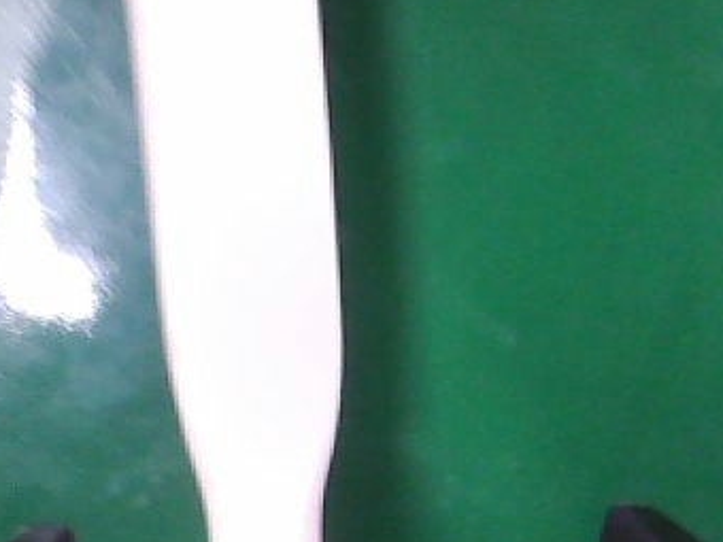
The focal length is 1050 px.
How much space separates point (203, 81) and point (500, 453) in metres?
0.125

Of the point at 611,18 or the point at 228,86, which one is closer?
the point at 228,86

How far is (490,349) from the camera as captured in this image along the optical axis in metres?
0.279

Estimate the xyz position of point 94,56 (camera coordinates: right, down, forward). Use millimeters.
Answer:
(-70, -56, 277)

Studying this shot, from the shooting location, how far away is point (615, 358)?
0.918 feet

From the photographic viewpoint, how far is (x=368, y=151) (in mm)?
279

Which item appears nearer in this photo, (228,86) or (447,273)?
(228,86)

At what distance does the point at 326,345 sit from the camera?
0.226 metres

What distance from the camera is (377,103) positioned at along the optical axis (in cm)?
28.0

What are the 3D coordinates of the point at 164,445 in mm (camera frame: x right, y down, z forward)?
(-52, 46, 274)

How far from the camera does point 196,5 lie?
0.735ft

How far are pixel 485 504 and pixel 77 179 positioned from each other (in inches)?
5.43

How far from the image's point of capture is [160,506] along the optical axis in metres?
0.274

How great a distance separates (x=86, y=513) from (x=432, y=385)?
0.321 feet

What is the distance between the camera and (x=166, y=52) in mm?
225

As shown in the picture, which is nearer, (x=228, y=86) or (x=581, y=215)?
(x=228, y=86)

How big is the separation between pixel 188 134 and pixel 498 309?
100 millimetres

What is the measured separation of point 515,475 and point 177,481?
0.090m

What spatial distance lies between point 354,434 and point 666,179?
10.6 cm

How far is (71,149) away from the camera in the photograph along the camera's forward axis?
0.905 ft

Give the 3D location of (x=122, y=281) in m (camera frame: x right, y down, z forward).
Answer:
(-0.063, 0.003, 0.275)
